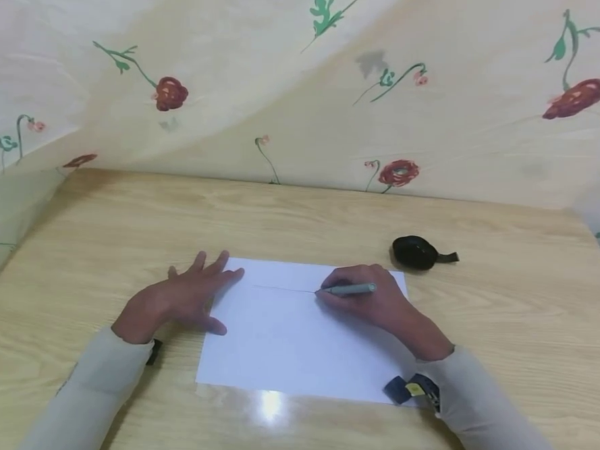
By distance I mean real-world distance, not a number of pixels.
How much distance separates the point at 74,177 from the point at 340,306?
0.598 meters

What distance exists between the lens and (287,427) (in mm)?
386

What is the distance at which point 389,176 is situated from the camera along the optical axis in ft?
2.097

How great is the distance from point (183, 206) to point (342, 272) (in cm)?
33.6

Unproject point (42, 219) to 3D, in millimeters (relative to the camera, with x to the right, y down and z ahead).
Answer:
(-480, -12, 545)

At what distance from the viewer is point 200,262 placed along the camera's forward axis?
1.703 feet

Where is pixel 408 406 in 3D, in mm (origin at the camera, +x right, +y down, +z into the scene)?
(136, 255, 418)

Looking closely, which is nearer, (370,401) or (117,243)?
(370,401)

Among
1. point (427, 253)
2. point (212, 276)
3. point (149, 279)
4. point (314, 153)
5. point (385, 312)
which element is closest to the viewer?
point (385, 312)

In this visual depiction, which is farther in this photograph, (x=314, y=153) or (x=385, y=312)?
(x=314, y=153)

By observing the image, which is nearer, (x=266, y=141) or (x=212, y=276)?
(x=212, y=276)

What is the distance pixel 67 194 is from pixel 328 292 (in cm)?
54.6

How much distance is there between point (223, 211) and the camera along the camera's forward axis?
0.593 meters

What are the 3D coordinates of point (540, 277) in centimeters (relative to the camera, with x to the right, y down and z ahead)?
(38.5, 9.5, 56.6)

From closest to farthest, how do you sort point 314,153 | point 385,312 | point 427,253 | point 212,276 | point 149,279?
point 385,312, point 212,276, point 149,279, point 427,253, point 314,153

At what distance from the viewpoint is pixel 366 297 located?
42.1 centimetres

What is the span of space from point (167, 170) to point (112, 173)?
116 mm

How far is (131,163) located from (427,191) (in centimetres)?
60.1

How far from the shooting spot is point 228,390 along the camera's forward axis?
0.404 metres

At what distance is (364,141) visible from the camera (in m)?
0.584

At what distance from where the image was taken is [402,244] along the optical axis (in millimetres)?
555

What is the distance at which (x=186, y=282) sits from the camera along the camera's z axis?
1.305ft

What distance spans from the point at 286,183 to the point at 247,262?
0.736 feet
